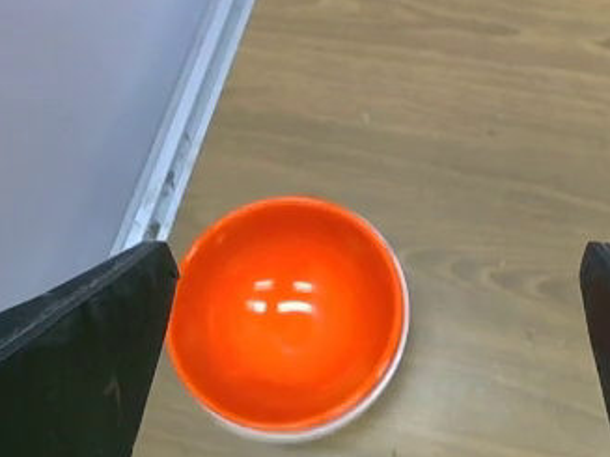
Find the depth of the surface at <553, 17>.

About 0.457 m from the camera.

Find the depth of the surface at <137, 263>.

About 0.139 m from the camera.

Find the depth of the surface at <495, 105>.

About 0.446 m from the camera.

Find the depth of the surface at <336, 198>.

About 0.444 m from the camera.

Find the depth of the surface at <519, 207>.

About 0.425 m from the camera.

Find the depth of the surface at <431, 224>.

About 0.431 m from the camera.

